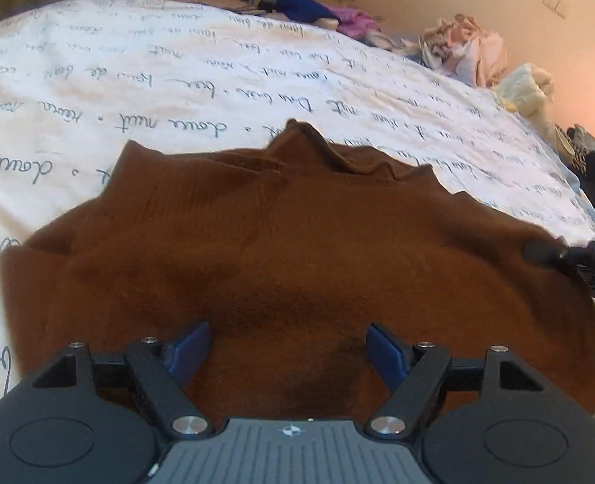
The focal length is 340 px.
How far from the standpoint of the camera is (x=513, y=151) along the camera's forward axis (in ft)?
1.62

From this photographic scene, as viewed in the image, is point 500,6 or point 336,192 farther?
point 500,6

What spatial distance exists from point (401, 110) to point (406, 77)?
0.478 feet

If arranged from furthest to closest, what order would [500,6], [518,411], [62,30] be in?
[500,6] → [62,30] → [518,411]

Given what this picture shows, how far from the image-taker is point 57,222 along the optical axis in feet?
0.47

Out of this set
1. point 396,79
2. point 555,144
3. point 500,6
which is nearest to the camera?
point 396,79

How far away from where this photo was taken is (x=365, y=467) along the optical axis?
0.159 ft

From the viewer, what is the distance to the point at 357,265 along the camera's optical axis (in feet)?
0.66

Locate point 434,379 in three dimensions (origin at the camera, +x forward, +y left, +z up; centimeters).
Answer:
(7.9, -3.6, -3.6)

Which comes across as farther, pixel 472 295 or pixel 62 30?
pixel 62 30

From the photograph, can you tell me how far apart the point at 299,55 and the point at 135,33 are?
0.731 feet

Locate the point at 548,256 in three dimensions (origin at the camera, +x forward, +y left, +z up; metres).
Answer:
(0.252, -0.235, -0.013)

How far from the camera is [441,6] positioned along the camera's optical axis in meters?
1.51

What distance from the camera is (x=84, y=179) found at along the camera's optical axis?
18.2 cm

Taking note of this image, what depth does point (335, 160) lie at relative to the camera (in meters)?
0.26

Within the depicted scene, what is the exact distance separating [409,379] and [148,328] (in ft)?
0.36

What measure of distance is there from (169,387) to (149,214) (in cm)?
12.5

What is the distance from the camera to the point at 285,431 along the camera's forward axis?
0.191ft

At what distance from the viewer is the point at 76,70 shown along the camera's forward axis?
23.4 centimetres

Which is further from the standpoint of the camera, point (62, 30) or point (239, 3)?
point (239, 3)

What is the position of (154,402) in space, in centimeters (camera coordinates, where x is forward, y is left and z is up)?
(6.6, 3.2, -3.6)

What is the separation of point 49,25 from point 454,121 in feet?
1.98

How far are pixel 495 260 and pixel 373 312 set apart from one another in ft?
0.47
